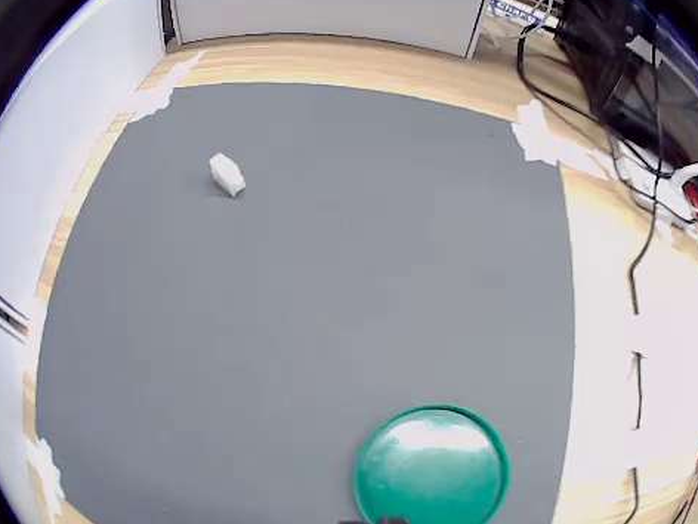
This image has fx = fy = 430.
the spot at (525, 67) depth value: 0.36 m.
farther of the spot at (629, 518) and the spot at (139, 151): The spot at (139, 151).
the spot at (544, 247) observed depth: 0.26 m.
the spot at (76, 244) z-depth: 0.26 m.
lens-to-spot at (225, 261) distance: 0.25 m.
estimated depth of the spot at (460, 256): 0.25 m.
